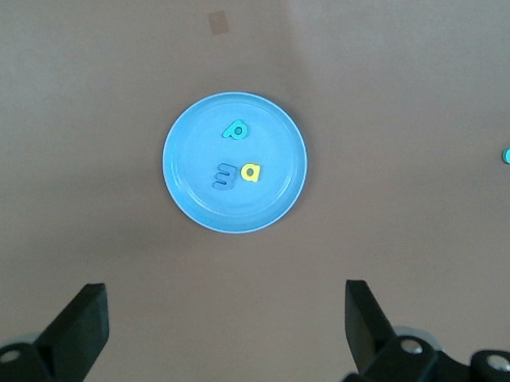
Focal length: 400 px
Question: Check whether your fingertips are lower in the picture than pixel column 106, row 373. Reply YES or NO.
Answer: NO

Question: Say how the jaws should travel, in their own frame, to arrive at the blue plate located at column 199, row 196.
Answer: 67 mm to the left, 58 mm down and 405 mm forward

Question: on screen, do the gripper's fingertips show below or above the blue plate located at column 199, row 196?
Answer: below

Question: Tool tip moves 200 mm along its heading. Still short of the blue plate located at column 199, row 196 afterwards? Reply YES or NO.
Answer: YES

